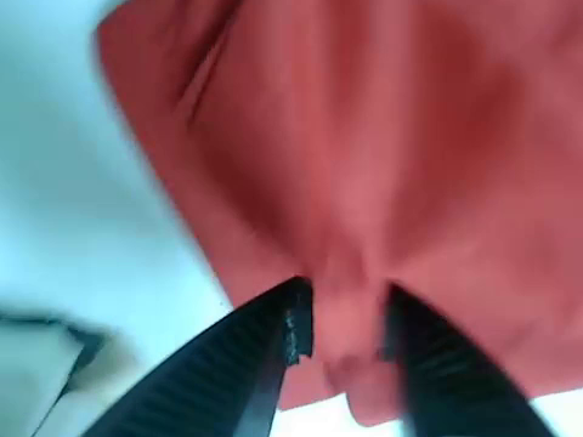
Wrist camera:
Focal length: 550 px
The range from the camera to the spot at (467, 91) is 12.4 centimeters.
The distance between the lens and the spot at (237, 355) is 10.6 centimeters.
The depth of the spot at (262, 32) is 11.4 centimeters.
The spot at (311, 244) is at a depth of 13.5 centimeters.
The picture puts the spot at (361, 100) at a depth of 12.3 centimeters.
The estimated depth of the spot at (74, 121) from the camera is 13.3 centimeters.
